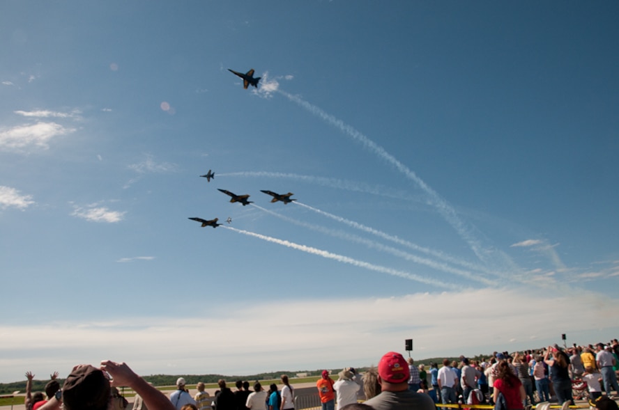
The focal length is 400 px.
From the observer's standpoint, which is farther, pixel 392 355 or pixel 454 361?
pixel 454 361

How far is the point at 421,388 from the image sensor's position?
47.9 feet

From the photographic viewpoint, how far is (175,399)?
894 centimetres

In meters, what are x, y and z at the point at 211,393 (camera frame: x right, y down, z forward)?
(-11.70, 22.57, 47.97)

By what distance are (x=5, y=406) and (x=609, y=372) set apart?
58128 mm

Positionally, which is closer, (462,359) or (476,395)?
(476,395)

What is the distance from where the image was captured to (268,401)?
12.0 metres

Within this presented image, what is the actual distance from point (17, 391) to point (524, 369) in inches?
586

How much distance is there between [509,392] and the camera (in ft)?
23.6

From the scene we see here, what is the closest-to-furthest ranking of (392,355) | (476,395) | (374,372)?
1. (392,355)
2. (374,372)
3. (476,395)

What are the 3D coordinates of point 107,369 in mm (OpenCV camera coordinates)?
(-1231, 1004, 2439)

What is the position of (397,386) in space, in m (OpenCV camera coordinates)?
(0.84, 1.74, 3.84)

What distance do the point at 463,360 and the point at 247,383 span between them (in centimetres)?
941

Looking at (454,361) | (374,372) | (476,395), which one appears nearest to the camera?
(374,372)

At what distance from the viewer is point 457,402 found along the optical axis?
48.6 ft

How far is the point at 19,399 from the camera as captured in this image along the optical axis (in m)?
62.9

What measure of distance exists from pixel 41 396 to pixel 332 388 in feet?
24.1

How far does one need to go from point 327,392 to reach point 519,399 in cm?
592

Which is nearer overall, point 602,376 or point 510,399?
point 510,399

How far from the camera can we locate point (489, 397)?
1755 centimetres

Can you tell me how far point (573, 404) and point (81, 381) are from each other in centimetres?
1548

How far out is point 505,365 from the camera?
7402mm

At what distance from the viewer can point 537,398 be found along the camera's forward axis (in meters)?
20.0
